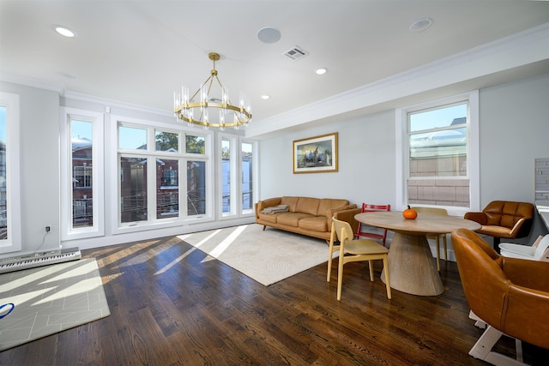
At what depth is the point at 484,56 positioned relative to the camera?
266cm

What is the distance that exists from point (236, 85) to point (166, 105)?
195cm

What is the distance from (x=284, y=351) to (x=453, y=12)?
3.33 meters

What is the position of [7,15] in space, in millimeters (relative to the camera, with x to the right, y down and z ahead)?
(-2562, -1604, 2109)

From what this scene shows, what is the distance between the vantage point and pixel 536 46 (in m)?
2.37

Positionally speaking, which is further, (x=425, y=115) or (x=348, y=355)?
(x=425, y=115)

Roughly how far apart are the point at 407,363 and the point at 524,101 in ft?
11.4

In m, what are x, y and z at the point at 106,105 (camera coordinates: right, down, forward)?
(-3.31, -1.54, 4.34)

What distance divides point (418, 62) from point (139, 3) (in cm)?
331

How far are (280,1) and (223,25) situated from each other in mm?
649

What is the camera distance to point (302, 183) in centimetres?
569

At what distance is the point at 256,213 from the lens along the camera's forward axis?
5.62 meters

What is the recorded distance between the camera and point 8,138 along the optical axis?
334 centimetres

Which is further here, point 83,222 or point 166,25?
point 83,222

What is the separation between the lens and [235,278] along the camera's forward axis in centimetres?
282

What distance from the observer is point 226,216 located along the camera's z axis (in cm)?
604

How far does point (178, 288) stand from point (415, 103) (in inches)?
174

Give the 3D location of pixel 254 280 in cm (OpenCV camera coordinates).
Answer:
(-25, 122, 275)

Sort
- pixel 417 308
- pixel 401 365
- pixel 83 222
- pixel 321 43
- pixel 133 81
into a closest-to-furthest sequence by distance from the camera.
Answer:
pixel 401 365
pixel 417 308
pixel 321 43
pixel 133 81
pixel 83 222

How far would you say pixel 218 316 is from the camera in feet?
6.65

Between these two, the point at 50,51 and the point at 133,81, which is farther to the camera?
the point at 133,81

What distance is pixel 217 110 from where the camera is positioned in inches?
199

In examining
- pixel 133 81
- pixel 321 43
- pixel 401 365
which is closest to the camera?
pixel 401 365
